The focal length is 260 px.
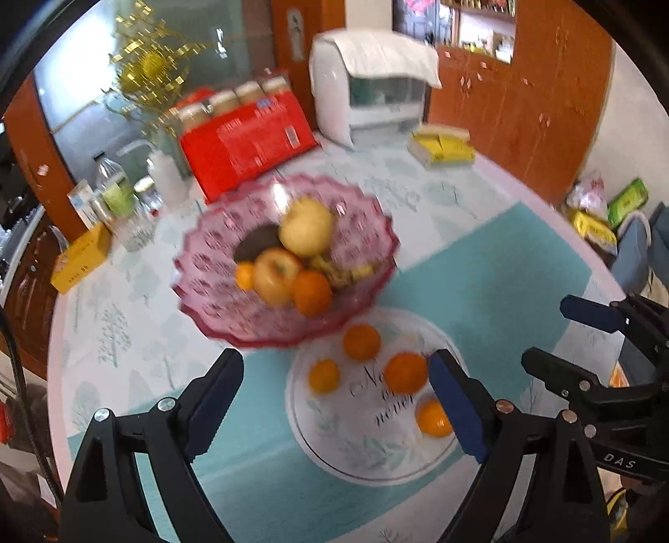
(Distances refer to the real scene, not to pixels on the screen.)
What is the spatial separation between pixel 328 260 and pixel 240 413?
206 millimetres

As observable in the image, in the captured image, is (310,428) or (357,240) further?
(357,240)

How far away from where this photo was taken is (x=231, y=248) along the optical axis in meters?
0.349

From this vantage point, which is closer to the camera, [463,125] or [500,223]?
[500,223]

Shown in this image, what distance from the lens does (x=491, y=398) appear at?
7.2cm

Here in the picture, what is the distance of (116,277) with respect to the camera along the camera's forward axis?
1.195 ft

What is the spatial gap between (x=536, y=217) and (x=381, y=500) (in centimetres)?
57.6

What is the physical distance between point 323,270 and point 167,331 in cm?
23.4

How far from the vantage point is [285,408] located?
24.6 cm

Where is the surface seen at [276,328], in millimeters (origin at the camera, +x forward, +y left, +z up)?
(262, 59, -47)

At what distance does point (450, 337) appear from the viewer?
28.4cm

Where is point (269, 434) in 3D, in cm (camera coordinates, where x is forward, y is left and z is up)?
(22.9, 6.6, -15.8)

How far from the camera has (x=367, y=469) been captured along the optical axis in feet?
0.672

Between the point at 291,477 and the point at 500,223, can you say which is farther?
the point at 500,223

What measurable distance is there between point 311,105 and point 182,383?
2.243 ft

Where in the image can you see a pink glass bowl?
(218, 309)

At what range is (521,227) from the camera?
1.294 feet

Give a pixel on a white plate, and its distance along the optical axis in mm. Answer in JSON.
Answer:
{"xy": [376, 460], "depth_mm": 210}

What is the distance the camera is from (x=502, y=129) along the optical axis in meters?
1.328
